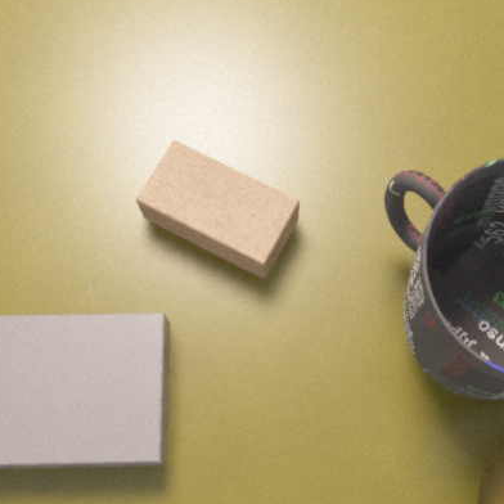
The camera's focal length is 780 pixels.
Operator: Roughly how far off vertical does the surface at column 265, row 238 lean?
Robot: 90°.
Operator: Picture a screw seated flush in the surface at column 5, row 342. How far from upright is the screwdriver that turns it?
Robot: 0°.
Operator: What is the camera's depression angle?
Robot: 71°.
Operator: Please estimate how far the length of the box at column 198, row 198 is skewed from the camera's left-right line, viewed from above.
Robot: 29°.
